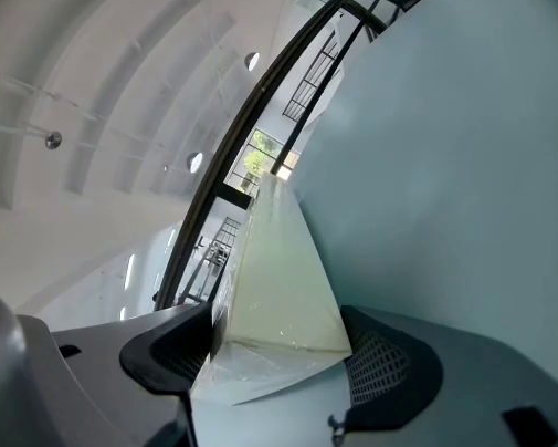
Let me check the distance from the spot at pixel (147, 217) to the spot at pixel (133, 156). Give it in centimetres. 136 cm
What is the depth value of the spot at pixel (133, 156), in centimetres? 264 cm
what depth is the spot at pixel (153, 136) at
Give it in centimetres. 288 cm
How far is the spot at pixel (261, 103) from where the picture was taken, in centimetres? 55 cm
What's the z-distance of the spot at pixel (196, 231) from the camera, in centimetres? 60 cm
